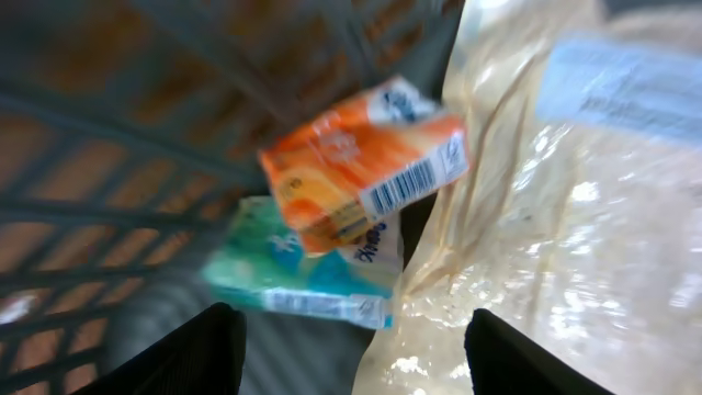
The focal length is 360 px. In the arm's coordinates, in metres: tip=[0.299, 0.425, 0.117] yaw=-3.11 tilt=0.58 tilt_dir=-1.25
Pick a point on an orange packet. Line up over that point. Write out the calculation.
Orange packet: at (376, 153)
Going straight down, the gripper lands at: (367, 301)
Gap right in the image ~ 0.004 m
Gap up in the image ~ 0.054 m
Image right, in the arm's axes = (cos(yaw), sin(yaw)) = (cos(-3.11), sin(-3.11)) = (-1.000, -0.032)
Image up, in the arm's axes = (-sin(yaw), cos(yaw)) = (0.032, -1.000)
Move = gap right * image right + gap up * image up = 0.004 * (-1.000, -0.032) + 0.054 * (0.032, -1.000) = (-0.002, -0.054) m
Goal = tip + move = (0.299, 0.425) + (-0.002, -0.054) = (0.297, 0.371) m
Distance to move = sqrt((-0.002)**2 + (-0.054)**2) = 0.054 m
Lined up already (within 0.02 m)? 0.054 >= 0.02, so no
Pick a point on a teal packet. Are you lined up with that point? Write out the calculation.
Teal packet: at (335, 285)
Going straight down, the gripper lands at: (367, 301)
Gap right in the image ~ -0.012 m
Gap up in the image ~ 0.005 m
Image right, in the arm's axes = (cos(yaw), sin(yaw)) = (cos(-3.11), sin(-3.11)) = (-1.000, -0.032)
Image up, in the arm's axes = (-sin(yaw), cos(yaw)) = (0.032, -1.000)
Move = gap right * image right + gap up * image up = -0.012 * (-1.000, -0.032) + 0.005 * (0.032, -1.000) = (0.012, -0.005) m
Goal = tip + move = (0.299, 0.425) + (0.012, -0.005) = (0.311, 0.420) m
Distance to move = sqrt(0.012**2 + (-0.005)**2) = 0.013 m
Lined up (within 0.02 m)? 0.013 < 0.02, so yes
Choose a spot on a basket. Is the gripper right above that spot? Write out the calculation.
Basket: at (155, 86)
Going straight down, the gripper lands at: (367, 301)
Gap right in the image ~ -0.051 m
Gap up in the image ~ 0.064 m
Image right, in the arm's axes = (cos(yaw), sin(yaw)) = (cos(-3.11), sin(-3.11)) = (-1.000, -0.032)
Image up, in the arm's axes = (-sin(yaw), cos(yaw)) = (0.032, -1.000)
Move = gap right * image right + gap up * image up = -0.051 * (-1.000, -0.032) + 0.064 * (0.032, -1.000) = (0.053, -0.062) m
Goal = tip + move = (0.299, 0.425) + (0.053, -0.062) = (0.352, 0.363) m
Distance to move = sqrt(0.053**2 + (-0.062)**2) = 0.082 m
Lined up (within 0.02 m)? 0.082 >= 0.02, so no
